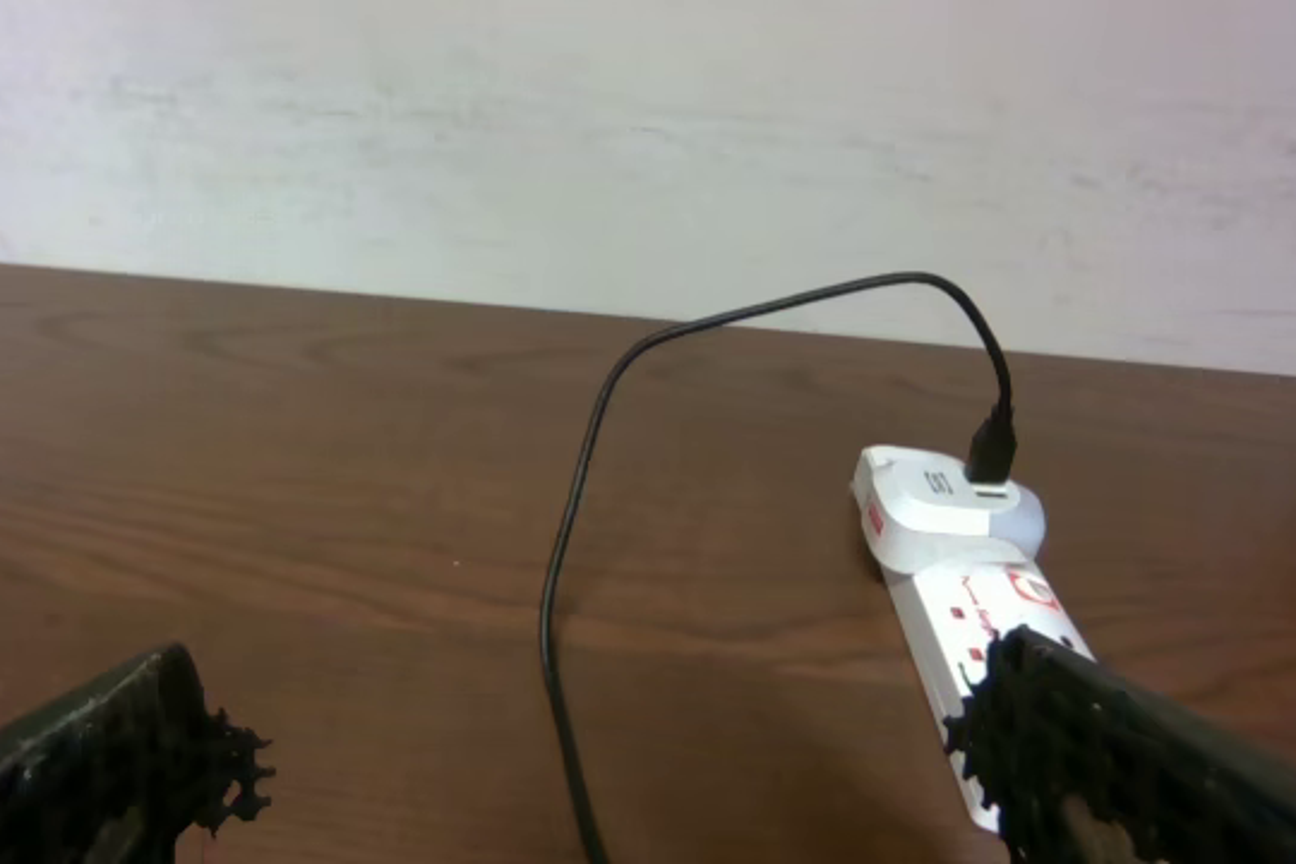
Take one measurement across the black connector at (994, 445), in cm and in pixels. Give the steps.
Actual size ~ 3.4 cm
Endpoints: (984, 483), (1005, 407)
Apparent size = sqrt((1005 - 984)**2 + (483 - 407)**2) = 79 px
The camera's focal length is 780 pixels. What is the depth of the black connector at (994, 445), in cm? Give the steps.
Distance from the camera = focal length * actual size / apparent size = 780 * 3.4 / 79 = 33.6 cm
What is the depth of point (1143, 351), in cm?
59.4
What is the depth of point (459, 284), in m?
0.622
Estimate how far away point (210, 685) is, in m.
0.296
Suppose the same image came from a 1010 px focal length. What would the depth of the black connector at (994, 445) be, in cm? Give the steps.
Distance from the camera = focal length * actual size / apparent size = 1010 * 3.4 / 79 = 43.5 cm
